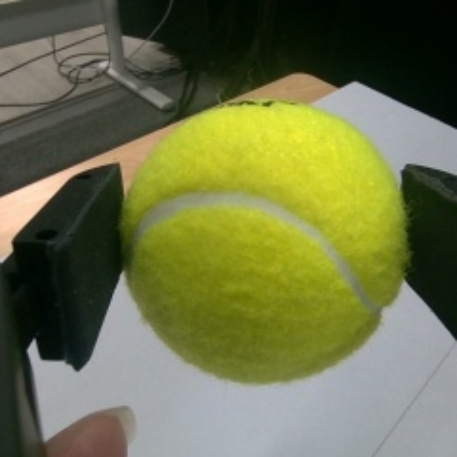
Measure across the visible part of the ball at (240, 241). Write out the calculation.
True size: about 5.5 cm
Endpoints: (125, 248), (406, 233)
Size in the image = sqrt((406 - 125)^2 + (248 - 233)^2) = 281 px
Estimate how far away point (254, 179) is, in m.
0.067
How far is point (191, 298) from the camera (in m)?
0.070
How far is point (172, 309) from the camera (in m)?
0.074
